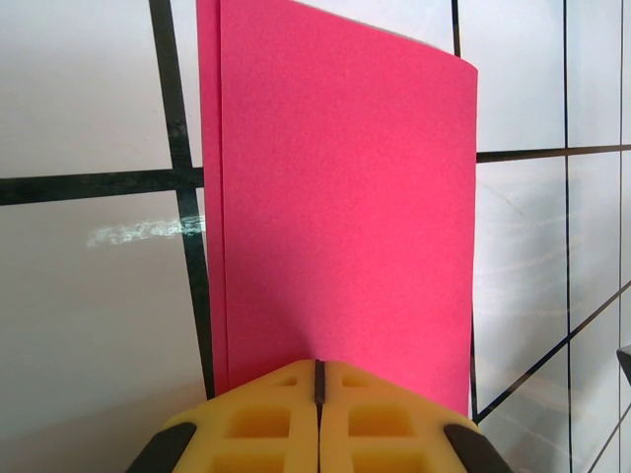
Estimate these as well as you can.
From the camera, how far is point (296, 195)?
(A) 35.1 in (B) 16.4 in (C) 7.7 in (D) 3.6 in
(D) 3.6 in
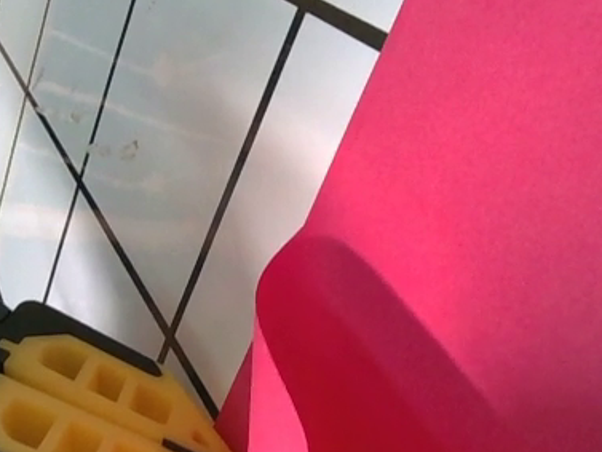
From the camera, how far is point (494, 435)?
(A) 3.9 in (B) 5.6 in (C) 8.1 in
(A) 3.9 in
